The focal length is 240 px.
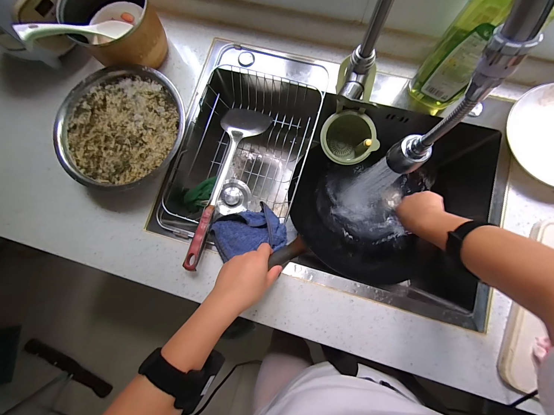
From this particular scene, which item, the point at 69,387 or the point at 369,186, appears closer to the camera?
the point at 369,186

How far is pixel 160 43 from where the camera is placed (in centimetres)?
49.0

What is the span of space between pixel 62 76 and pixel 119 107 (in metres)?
0.230

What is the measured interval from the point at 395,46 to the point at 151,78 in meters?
0.497

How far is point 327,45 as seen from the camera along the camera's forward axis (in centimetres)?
51.0

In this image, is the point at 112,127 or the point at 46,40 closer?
the point at 112,127

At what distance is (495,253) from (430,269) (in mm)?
355

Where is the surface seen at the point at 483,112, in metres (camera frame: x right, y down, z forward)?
(0.415, -0.191, 0.484)

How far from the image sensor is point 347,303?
0.430 metres

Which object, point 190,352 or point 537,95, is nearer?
point 190,352

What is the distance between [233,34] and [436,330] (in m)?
0.706

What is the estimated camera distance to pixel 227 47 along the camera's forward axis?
20.98 inches

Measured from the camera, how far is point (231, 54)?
1.730 ft

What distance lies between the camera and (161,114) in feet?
1.481

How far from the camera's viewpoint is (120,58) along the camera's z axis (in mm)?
463

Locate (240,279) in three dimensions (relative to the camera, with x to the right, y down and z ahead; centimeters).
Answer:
(-5.0, 9.8, 33.1)

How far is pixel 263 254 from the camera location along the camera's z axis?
363 mm

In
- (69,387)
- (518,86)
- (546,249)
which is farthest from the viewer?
(69,387)

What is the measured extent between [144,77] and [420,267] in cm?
74.6

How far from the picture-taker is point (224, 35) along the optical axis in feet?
1.748

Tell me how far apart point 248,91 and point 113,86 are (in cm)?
26.8

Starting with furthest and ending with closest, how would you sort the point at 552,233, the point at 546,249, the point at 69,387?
the point at 69,387 → the point at 552,233 → the point at 546,249

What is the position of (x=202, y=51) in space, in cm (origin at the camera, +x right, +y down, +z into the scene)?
(-16.4, -34.1, 52.8)
